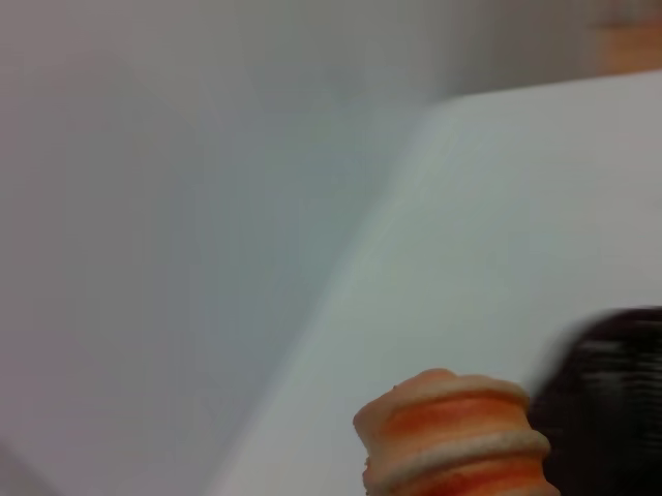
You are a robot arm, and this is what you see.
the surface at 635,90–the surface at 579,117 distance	6.1 cm
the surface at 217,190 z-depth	47.1 cm
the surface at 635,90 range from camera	64.8 cm
